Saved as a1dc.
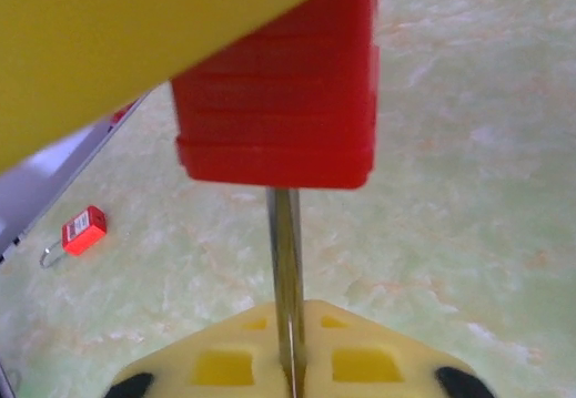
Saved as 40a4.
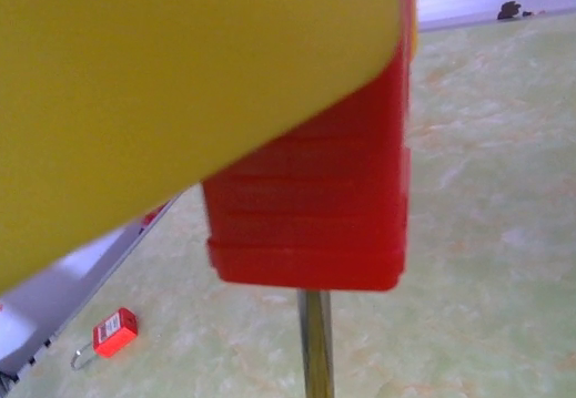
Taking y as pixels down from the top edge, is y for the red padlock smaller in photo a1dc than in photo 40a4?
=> yes
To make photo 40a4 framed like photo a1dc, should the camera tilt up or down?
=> down
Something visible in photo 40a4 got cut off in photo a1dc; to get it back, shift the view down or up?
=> up
